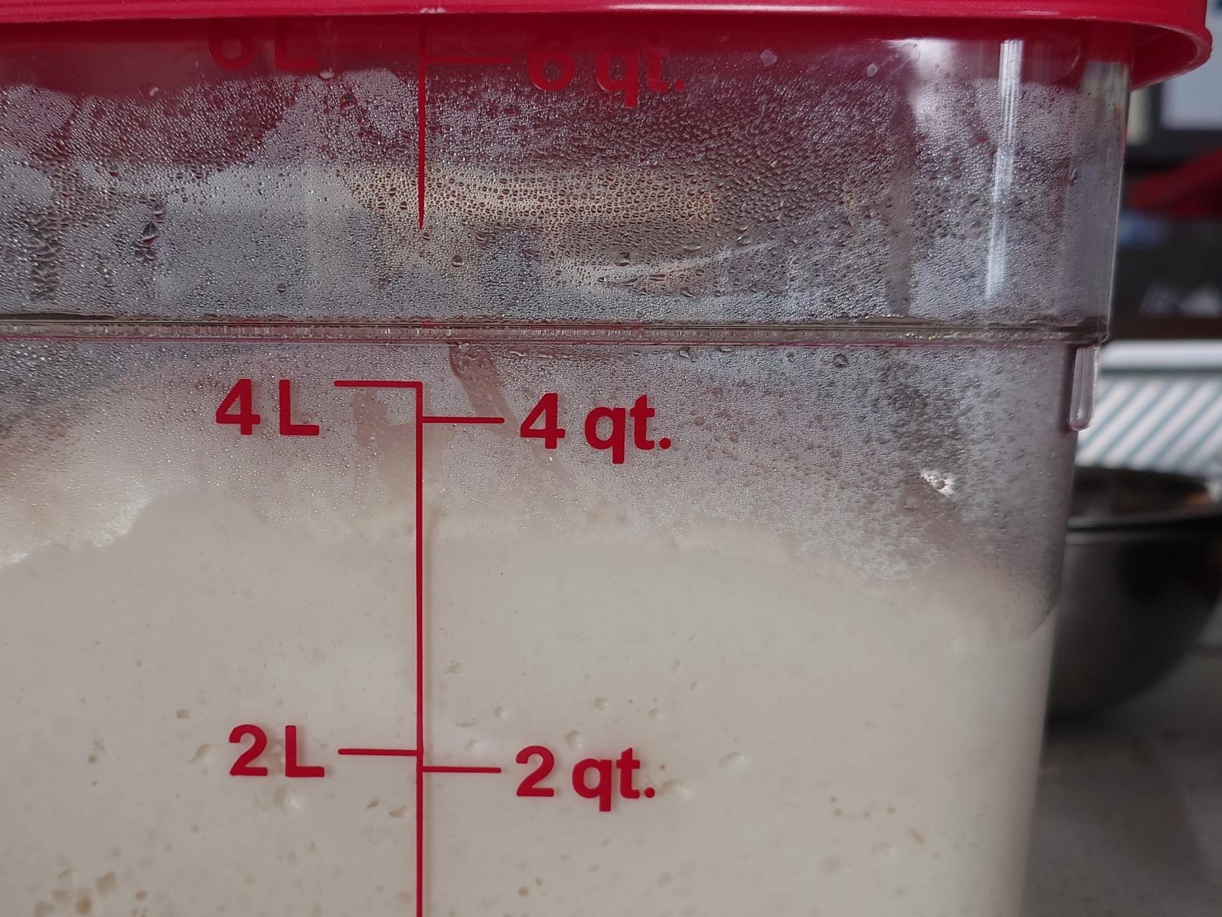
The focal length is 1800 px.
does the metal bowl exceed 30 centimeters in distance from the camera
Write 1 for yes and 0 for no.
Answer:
1
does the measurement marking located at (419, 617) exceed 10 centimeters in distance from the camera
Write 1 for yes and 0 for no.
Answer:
1
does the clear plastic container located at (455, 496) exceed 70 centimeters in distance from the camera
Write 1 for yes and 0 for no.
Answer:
0
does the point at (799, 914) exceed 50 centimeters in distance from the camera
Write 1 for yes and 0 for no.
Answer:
0
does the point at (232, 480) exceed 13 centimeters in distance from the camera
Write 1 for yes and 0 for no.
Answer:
1
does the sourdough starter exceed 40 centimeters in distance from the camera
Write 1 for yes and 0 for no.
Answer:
0
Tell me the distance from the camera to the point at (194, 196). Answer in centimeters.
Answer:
It's roughly 27.7 centimeters from the lens.
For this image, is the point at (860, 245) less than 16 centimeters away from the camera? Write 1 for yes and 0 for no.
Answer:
0
